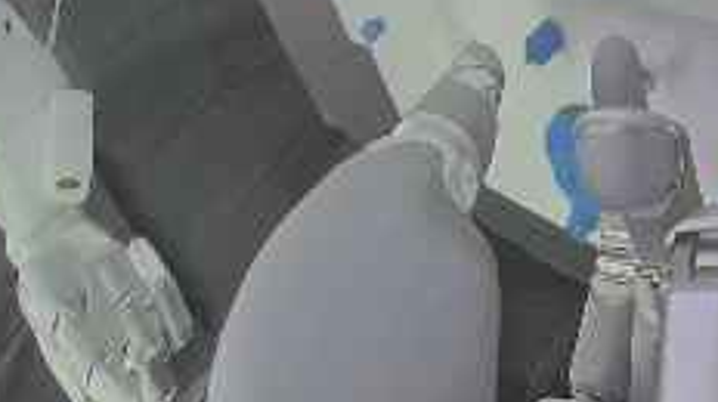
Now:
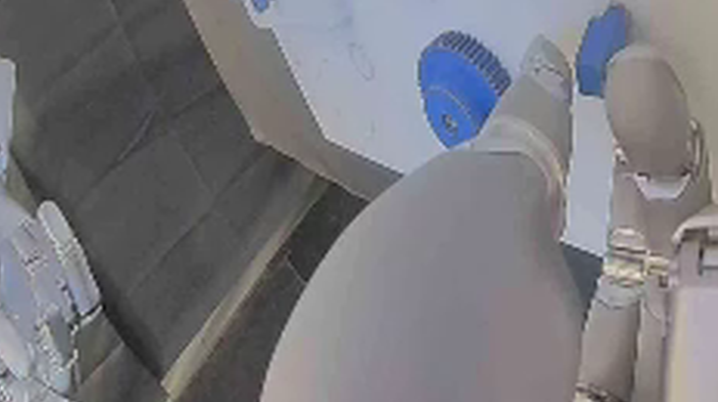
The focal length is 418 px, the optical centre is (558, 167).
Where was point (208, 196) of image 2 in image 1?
[266, 162]
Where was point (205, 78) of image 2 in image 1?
[265, 49]
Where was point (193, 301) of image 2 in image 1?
[247, 262]
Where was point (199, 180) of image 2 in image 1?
[257, 147]
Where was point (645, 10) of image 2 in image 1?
out of view
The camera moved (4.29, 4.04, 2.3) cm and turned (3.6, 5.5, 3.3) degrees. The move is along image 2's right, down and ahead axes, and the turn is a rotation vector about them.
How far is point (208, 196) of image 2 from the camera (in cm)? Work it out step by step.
In image 1: (266, 162)
Lens distortion: too large to triangulate
Estimated depth ~ 105.2 cm
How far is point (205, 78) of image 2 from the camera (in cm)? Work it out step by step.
In image 1: (265, 49)
Lens distortion: too large to triangulate
Estimated depth ~ 97.1 cm
